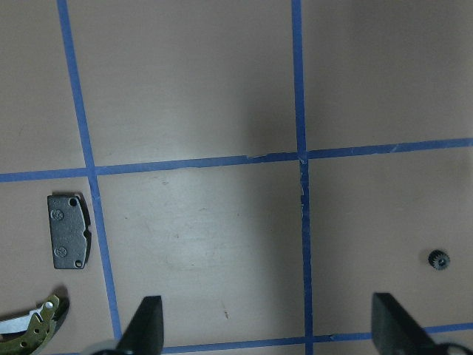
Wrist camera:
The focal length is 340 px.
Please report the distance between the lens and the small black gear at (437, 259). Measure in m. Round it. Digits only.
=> 0.41
